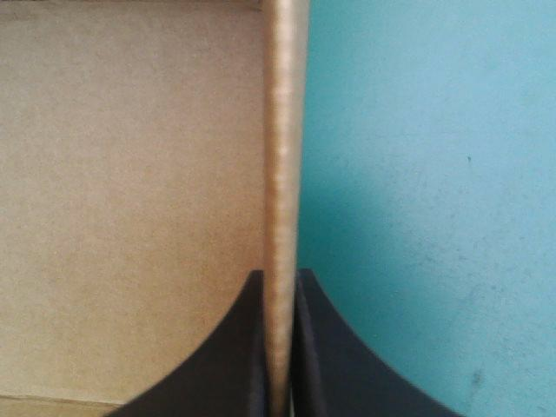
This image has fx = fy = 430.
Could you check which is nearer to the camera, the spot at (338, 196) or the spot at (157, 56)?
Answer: The spot at (157, 56).
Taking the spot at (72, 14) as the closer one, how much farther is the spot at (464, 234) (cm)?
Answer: 15 centimetres.
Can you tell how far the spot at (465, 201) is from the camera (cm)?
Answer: 30 centimetres.
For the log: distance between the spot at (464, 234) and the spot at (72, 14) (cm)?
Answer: 27 centimetres.
